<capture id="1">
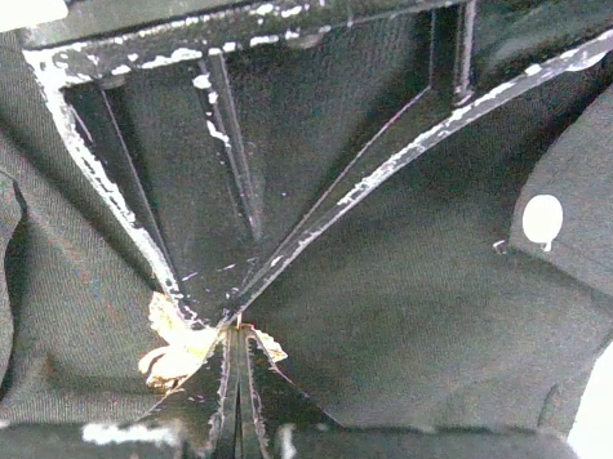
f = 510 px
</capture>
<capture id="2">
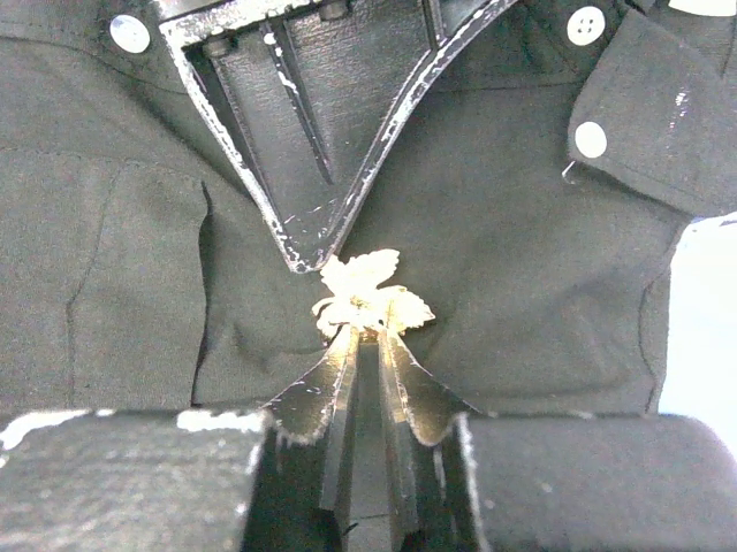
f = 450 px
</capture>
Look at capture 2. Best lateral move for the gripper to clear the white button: right.
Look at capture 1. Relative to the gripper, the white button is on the right.
